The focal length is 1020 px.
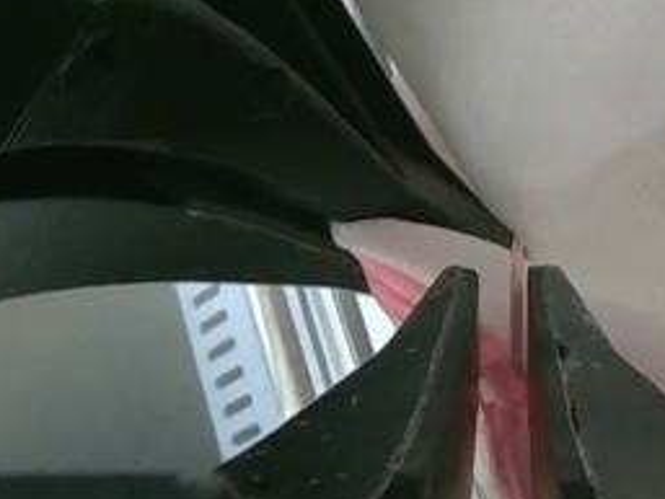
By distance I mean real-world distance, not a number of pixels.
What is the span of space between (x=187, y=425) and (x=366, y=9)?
0.880 feet

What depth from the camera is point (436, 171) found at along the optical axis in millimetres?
187

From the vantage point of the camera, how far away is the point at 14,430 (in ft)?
1.69

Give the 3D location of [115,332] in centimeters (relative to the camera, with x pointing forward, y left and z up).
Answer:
(45.5, 8.9, -3.4)

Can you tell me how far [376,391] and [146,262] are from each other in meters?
0.07

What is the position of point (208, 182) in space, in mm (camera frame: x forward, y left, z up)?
(155, 18, 10)

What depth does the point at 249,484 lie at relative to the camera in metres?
0.08

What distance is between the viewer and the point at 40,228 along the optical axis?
0.14 metres

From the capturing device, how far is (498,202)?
184 mm

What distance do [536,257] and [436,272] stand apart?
0.03m

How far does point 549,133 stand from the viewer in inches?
6.76

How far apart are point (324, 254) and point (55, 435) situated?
350 mm

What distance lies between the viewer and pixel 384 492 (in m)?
0.08

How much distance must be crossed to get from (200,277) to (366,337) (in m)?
0.18

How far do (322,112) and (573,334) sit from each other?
57 mm

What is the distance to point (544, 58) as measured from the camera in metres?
0.17

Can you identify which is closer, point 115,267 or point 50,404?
point 115,267

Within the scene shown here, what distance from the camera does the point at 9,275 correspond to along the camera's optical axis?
14.0cm

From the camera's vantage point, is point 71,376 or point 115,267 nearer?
point 115,267

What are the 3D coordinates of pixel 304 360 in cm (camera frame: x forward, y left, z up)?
(36.9, 0.9, -3.8)
